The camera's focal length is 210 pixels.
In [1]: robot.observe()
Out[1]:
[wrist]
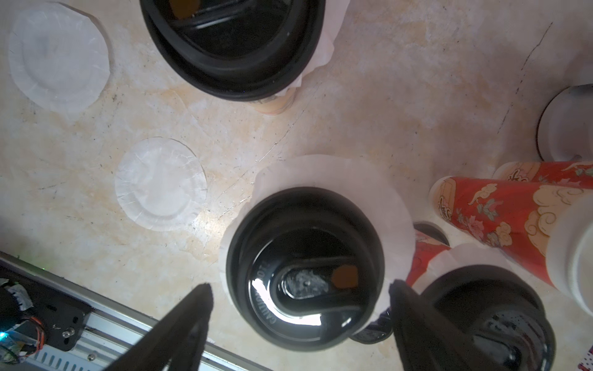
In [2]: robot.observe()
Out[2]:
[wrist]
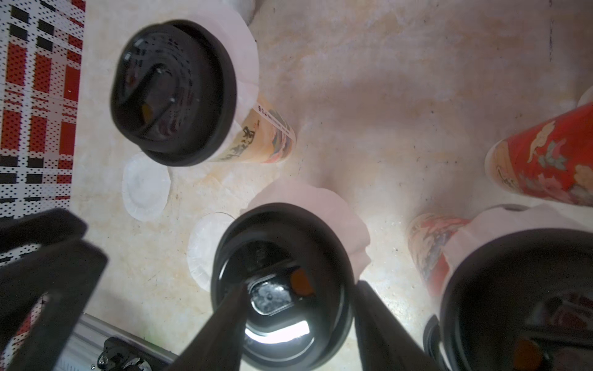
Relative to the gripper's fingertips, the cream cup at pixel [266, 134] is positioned 0.032 metres to the left, 0.037 metres up and 0.135 metres forward.
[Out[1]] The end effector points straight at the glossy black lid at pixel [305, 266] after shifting 0.003 metres to the right and 0.006 metres up.
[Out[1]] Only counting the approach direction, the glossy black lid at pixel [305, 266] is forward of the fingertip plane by 0.013 metres.
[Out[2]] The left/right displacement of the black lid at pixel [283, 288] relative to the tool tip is 0.009 metres to the left.
